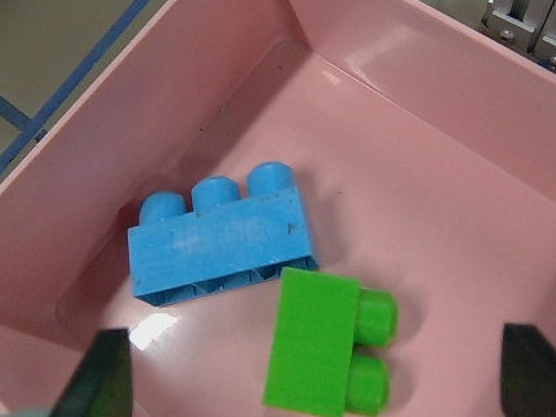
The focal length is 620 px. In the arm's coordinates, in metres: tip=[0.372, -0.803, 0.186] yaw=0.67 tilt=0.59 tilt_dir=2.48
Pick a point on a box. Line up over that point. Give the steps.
Box: at (472, 185)
Going straight down, the gripper lands at: (345, 378)
Offset right in the picture ≈ 0.076 m
Offset up in the picture ≈ 0.098 m
Picture right, in the arm's axes = (cos(yaw), sin(yaw)) = (cos(0.67), sin(0.67)) = (0.784, 0.621)
Picture up, in the arm's axes = (-sin(yaw), cos(yaw)) = (-0.621, 0.784)
Move = offset right * picture right + offset up * picture up = 0.076 * (0.784, 0.621) + 0.098 * (-0.621, 0.784) = (-0.001, 0.124) m
New position = tip + move = (0.372, -0.803) + (-0.001, 0.124) = (0.371, -0.679) m
Length of the move = sqrt((-0.001)^2 + 0.124^2) = 0.124 m
Already lined up (within 0.02 m)? 0.124 >= 0.02, so no
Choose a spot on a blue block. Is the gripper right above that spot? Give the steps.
Blue block: at (235, 241)
Going straight down, the gripper lands at: (345, 378)
Offset right in the picture ≈ -0.050 m
Offset up in the picture ≈ 0.065 m
Picture right, in the arm's axes = (cos(yaw), sin(yaw)) = (cos(0.67), sin(0.67)) = (0.784, 0.621)
Picture up, in the arm's axes = (-sin(yaw), cos(yaw)) = (-0.621, 0.784)
Move = offset right * picture right + offset up * picture up = -0.050 * (0.784, 0.621) + 0.065 * (-0.621, 0.784) = (-0.080, 0.020) m
New position = tip + move = (0.372, -0.803) + (-0.080, 0.020) = (0.292, -0.783) m
Length of the move = sqrt((-0.080)^2 + 0.020^2) = 0.082 m
Lined up (within 0.02 m)? 0.082 >= 0.02, so no
